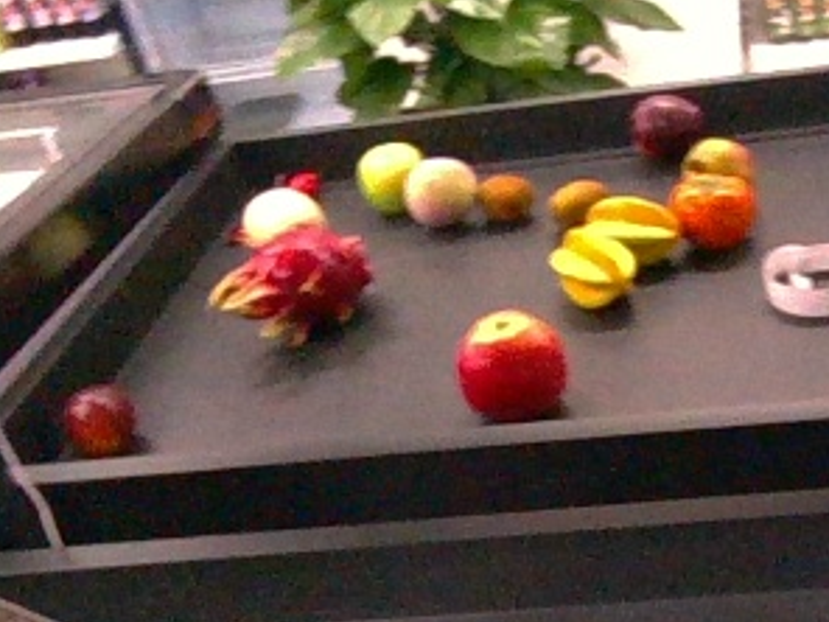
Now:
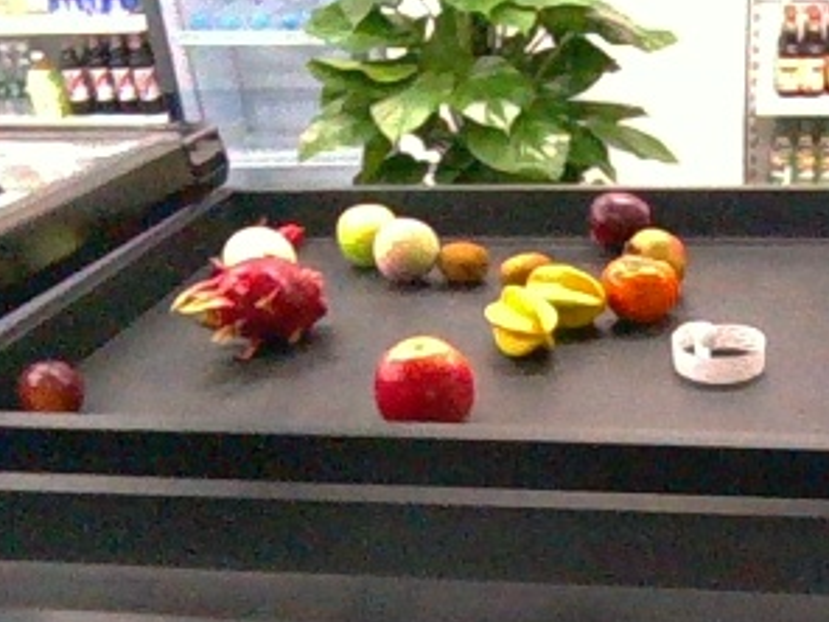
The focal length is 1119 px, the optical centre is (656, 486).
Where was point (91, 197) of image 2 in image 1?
[92, 181]
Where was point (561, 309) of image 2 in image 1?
[634, 249]
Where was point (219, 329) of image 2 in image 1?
[265, 320]
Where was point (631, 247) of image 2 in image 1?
[694, 164]
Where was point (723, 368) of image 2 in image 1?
[827, 298]
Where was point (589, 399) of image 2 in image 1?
[689, 355]
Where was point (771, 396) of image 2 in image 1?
out of view
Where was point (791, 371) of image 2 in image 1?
out of view
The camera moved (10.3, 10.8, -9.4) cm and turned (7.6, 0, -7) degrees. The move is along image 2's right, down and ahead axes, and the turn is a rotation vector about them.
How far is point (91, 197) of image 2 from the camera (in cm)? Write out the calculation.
In image 1: (92, 181)
Lens distortion: small
Without the rotation = (92, 181) rotated by (-7.6, 0, 7) degrees = (140, 272)
Shift in y = 272 - 197 = 75 px
Pixels from centre = 272 - 486 = -214 px
Depth = (focal length × move down - pixels from centre × move ahead) / shift = (1119 × 10.8 - (-214) × (-9.4)) / 75 = (12085.2 - 2011.6) / 75 = 10073.6 / 75 = 134.3 cm
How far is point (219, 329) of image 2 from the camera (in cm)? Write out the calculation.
In image 1: (265, 320)
Lens distortion: small
Without the rotation = (265, 320) rotated by (-7.6, 0, 7) degrees = (284, 424)
Shift in y = 424 - 329 = 95 px
Pixels from centre = 424 - 486 = -62 px
Depth = (focal length × move down - pixels from centre × move ahead) / shift = (1119 × 10.8 - (-62) × (-9.4)) / 95 = (12085.2 - 582.8) / 95 = 11502.4 / 95 = 121.1 cm
